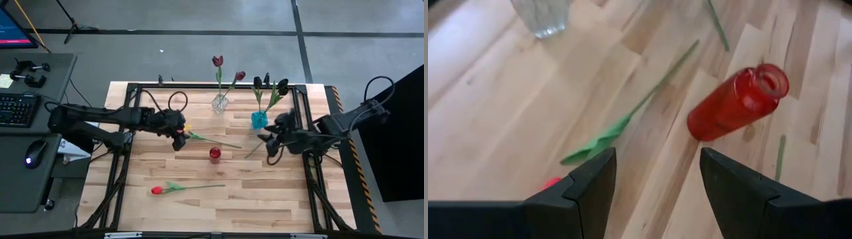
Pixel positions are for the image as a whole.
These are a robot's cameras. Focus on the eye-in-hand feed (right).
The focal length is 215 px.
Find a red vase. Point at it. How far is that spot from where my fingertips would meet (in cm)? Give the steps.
Where the fingertips would meet: pixel (661, 158), depth ≈ 11.0 cm
Red vase: pixel (736, 103), depth ≈ 20.6 cm
Ahead = object depth - fingertip depth = 20.6 - 11.0 = 9.6 cm
Right of the fingertips ≈ 8.2 cm
Down from the fingertips ≈ -3.6 cm
Distance = sqrt(ahead^2 + right^2 + down^2) = sqrt(9.6^2 + 8.2^2 + (-3.6)^2) = 13.1 cm
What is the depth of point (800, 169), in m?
0.320
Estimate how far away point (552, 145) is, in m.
0.263
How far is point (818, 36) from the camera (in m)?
0.418
